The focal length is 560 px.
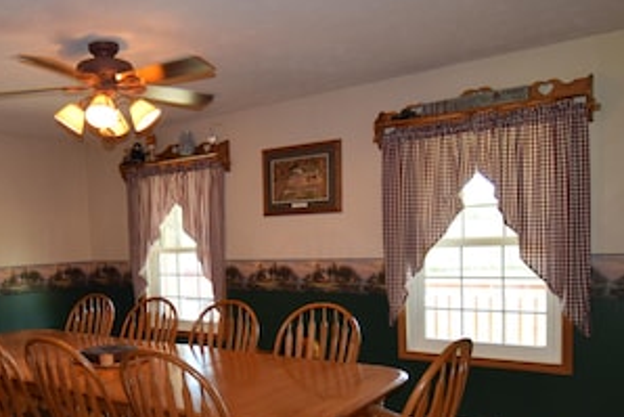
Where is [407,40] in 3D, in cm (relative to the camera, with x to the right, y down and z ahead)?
(43, -83, 321)

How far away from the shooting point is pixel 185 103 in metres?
2.66

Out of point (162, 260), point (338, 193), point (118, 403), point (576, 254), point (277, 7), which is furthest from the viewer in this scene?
point (162, 260)

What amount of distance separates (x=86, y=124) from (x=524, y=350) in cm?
280

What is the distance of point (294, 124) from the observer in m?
4.26

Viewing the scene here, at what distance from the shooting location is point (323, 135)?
164 inches

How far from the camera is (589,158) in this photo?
11.3 feet

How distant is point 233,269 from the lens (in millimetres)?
4505

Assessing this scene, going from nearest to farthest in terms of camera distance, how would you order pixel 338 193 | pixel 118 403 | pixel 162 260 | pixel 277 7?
pixel 118 403 → pixel 277 7 → pixel 338 193 → pixel 162 260

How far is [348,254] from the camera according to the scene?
13.4 ft

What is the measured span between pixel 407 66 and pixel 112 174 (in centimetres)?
285

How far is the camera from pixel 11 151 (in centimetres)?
457

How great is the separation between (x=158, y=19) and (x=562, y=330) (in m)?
2.73

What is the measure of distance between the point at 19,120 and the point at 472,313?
3.53 metres

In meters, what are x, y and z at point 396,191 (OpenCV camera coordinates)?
(0.49, -0.08, 3.84)

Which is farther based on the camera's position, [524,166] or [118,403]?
[524,166]

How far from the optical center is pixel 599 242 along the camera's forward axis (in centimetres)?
344

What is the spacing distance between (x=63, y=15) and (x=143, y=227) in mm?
2693

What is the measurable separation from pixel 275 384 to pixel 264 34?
1688mm

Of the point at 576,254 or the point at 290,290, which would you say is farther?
the point at 290,290

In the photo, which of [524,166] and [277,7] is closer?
[277,7]

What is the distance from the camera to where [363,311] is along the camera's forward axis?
13.1 feet

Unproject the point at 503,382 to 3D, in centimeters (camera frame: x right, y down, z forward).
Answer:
(110, 107, 359)
